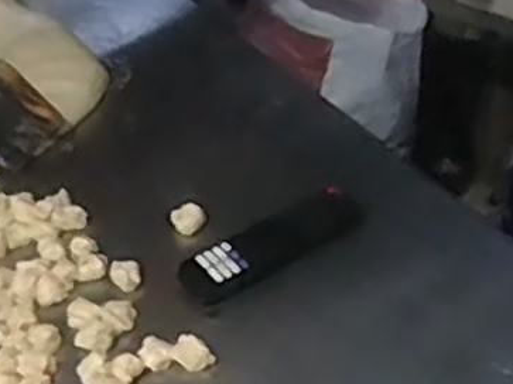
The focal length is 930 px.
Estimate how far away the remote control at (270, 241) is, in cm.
81.0
